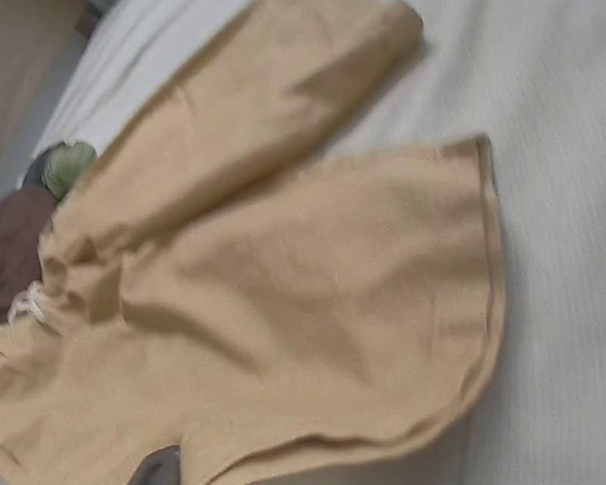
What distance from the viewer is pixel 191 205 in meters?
0.26

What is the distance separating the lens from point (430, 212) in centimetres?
15.3

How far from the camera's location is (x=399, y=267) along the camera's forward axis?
15.2 centimetres

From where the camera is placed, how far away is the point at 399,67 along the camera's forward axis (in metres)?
0.24

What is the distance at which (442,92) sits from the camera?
0.695ft

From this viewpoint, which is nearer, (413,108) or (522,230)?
(522,230)

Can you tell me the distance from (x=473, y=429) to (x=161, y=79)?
51.5 centimetres

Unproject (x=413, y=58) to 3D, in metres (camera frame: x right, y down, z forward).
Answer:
(0.071, -0.109, 0.233)

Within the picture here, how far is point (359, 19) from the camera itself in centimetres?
26.2

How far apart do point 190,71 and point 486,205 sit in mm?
337

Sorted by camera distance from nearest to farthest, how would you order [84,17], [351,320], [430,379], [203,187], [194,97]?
[430,379]
[351,320]
[203,187]
[194,97]
[84,17]

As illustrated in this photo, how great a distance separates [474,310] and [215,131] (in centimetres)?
22.3

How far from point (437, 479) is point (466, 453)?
1.4cm

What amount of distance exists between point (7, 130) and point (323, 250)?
116.4 centimetres

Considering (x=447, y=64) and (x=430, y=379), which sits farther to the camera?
(x=447, y=64)

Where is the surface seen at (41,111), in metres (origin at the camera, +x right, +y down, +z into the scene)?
(-0.781, -0.417, 0.993)

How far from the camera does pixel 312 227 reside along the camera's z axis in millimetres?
178

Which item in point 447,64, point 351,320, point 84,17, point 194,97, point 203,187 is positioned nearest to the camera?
point 351,320

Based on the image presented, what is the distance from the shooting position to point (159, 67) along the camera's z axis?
512 mm

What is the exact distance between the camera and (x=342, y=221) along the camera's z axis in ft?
0.56

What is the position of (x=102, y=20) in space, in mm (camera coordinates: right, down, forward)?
(-691, -838, 1198)

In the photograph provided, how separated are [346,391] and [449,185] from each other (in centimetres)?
8.5

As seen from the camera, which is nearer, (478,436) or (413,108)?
(478,436)
